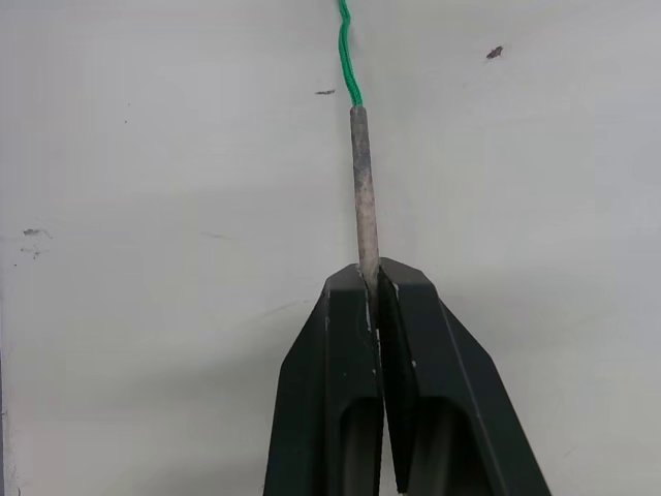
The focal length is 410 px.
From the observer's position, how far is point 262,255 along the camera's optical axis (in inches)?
4.33

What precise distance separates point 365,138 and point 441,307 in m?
0.051

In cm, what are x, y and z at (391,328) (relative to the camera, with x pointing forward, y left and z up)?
(7.4, -1.1, -1.5)

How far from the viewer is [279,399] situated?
0.211ft

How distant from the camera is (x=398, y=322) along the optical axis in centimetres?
7.0

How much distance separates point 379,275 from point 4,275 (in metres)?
0.109

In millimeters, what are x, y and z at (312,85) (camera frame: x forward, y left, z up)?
(119, 5, 47)

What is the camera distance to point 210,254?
0.112 metres

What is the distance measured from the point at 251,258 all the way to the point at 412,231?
0.044 m

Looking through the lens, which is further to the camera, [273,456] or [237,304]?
[237,304]

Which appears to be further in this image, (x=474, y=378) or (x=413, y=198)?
(x=413, y=198)

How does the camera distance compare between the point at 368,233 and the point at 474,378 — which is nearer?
the point at 474,378

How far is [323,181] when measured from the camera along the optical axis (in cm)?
11.3

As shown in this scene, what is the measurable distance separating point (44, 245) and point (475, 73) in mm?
138

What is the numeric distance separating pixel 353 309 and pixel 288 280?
0.132 feet

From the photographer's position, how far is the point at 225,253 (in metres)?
0.111

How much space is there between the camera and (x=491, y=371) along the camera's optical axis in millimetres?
65

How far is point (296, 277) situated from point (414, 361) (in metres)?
0.051

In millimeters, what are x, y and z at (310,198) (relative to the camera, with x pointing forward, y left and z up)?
(112, 6, 13)

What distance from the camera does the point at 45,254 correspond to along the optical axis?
0.384 ft

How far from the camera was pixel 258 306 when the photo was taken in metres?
0.107
